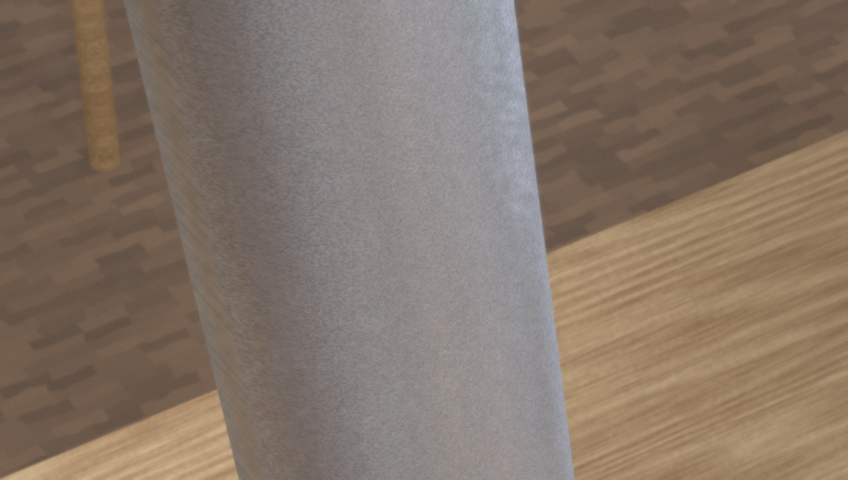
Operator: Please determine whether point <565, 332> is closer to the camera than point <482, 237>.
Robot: no
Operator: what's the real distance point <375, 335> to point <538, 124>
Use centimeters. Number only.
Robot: 218.8
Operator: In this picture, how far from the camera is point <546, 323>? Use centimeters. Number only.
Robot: 71.2
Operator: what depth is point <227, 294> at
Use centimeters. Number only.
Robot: 67.6
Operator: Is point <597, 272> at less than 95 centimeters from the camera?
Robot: no
